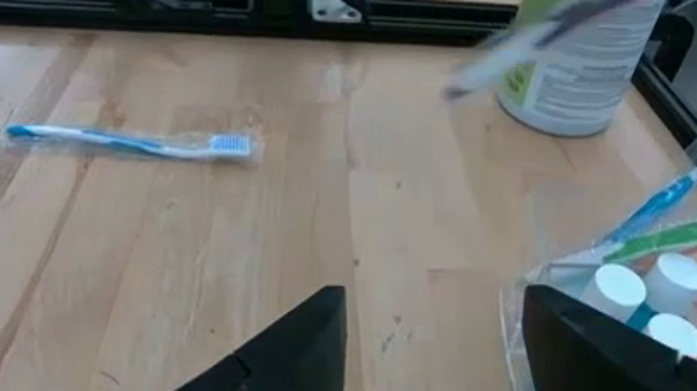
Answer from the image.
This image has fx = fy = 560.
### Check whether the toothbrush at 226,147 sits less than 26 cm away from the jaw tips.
no

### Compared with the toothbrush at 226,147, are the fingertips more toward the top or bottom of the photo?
bottom

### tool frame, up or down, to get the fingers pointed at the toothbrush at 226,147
down

